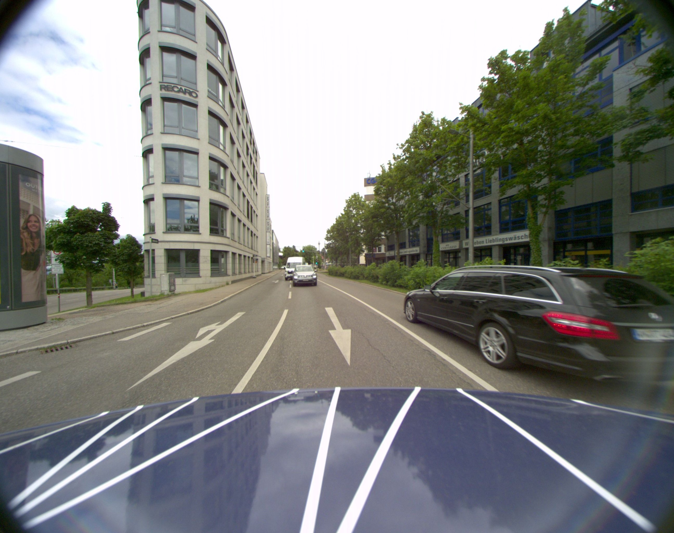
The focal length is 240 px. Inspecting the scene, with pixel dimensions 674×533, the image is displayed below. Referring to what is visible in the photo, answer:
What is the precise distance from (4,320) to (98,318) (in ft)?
6.91

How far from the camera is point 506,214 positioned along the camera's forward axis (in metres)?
19.5

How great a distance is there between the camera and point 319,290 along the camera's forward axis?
1584 cm

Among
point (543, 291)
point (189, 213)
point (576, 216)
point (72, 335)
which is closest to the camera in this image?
point (543, 291)

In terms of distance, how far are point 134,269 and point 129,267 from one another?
65.1 inches

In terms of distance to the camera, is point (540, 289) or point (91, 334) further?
point (91, 334)

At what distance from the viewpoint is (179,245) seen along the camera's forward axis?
1636 cm

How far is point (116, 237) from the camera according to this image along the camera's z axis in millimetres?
14967

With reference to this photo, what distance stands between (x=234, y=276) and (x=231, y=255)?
6.61ft

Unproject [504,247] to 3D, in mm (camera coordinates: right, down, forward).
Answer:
(15209, -2009, 21662)

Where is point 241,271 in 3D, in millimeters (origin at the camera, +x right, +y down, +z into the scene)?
(-10168, 218, 24980)

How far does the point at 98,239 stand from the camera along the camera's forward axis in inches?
548

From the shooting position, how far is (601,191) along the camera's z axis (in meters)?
13.2

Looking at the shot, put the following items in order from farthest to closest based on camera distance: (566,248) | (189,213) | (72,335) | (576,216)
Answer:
1. (189,213)
2. (566,248)
3. (576,216)
4. (72,335)

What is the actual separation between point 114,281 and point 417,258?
313 feet

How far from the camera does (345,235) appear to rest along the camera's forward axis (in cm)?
5113

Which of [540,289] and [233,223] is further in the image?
[233,223]

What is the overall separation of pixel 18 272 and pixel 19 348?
7.15 feet

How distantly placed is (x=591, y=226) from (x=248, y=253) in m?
29.2

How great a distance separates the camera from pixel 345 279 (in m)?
26.6

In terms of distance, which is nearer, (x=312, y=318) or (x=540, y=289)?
(x=540, y=289)

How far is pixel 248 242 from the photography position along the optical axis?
99.0ft

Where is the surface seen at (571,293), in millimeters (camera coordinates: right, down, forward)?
(2633, 280, 2677)
